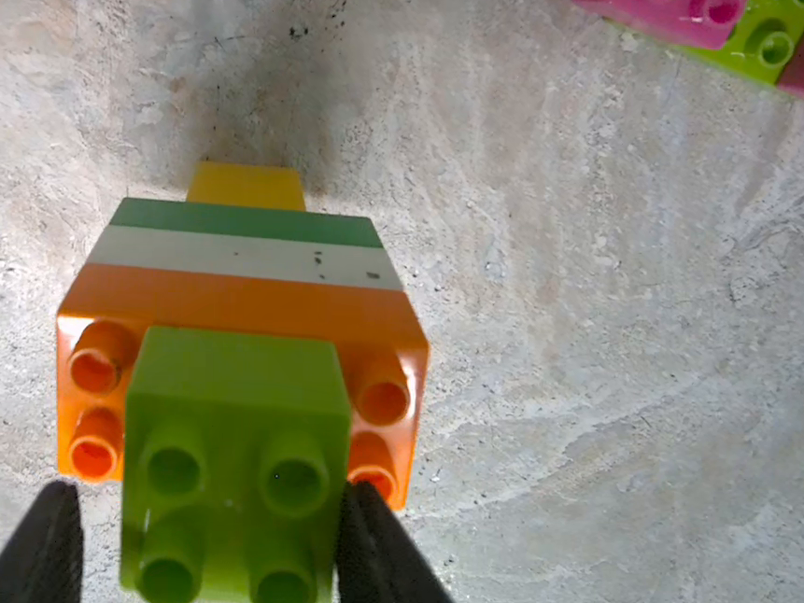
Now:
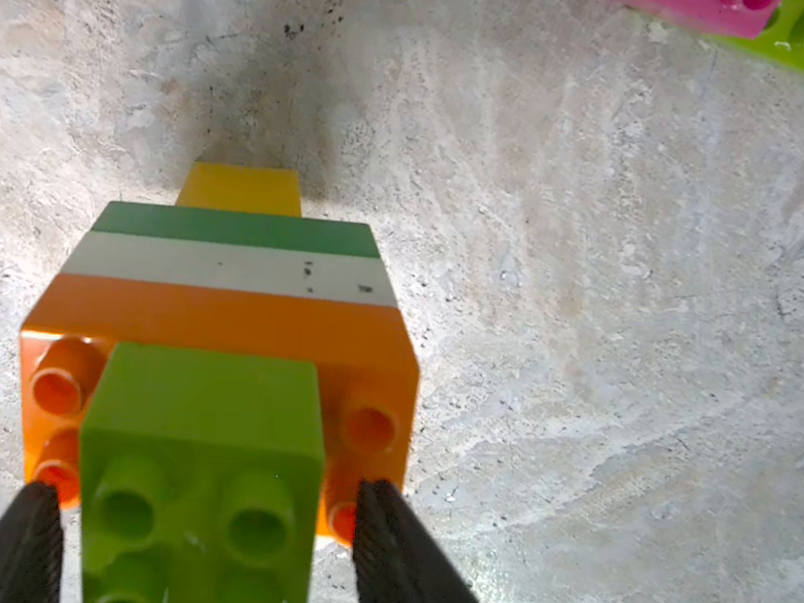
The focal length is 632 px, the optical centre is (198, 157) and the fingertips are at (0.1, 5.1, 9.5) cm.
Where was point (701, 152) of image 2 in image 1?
[665, 152]
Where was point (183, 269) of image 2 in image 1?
[203, 259]
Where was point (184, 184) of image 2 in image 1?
[191, 180]
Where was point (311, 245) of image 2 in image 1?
[319, 237]
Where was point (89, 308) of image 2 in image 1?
[119, 294]
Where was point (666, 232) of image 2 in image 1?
[634, 226]
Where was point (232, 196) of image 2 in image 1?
[239, 192]
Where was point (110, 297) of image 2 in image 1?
[138, 284]
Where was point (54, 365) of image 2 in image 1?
[90, 346]
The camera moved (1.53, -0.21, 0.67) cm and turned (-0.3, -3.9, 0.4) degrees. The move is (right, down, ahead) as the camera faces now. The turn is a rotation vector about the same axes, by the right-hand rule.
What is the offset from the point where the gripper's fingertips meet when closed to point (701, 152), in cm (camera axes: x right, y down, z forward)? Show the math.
Match in image 1: (665, 152)
Lens distortion: small
With the camera's turn undone = (665, 152) rotated by (0.3, 3.9, -0.4) degrees = (735, 145)
Shift in x = 735 - 701 = 34 px
Pixels from centre = 735 - 198 = 537 px
Depth = (focal length · move right - pixels from centre · move ahead) / shift = (632 · 1.53 - 537 · 0.67) / 34 = (966.96 - 359.79) / 34 = 607.17 / 34 = 17.9 cm
Right of the camera = (x - centre x) · depth / focal length = (701 - 198) · 17.9 / 632 = 14.2 cm
Down from the camera = (y - centre y) · depth / focal length = (152 - 157) · 17.9 / 632 = -0.1 cm
Offset = (right, down, depth) - fingertips = (14.2, -0.1, 17.9) - (0.1, 5.1, 9.5) = (14.1, -5.2, 8.4) cm
Between the fingers? no
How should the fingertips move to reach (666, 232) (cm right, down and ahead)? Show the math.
Match in image 1: (634, 226)
Lens distortion: small
With the camera's turn undone = (634, 226) rotated by (0.3, 3.9, -0.4) degrees = (701, 223)
Shift in x = 701 - 666 = 35 px
Pixels from centre = 701 - 198 = 503 px
Depth = (focal length · move right - pixels from centre · move ahead) / shift = (632 · 1.53 - 503 · 0.67) / 35 = (966.96 - 337.01) / 35 = 629.95 / 35 = 18.0 cm
Right of the camera = (x - centre x) · depth / focal length = (666 - 198) · 18.0 / 632 = 13.3 cm
Down from the camera = (y - centre y) · depth / focal length = (232 - 157) · 18.0 / 632 = 2.1 cm
Offset = (right, down, depth) - fingertips = (13.3, 2.1, 18.0) - (0.1, 5.1, 9.5) = (13.2, -3.0, 8.5) cm
Between the fingers? no
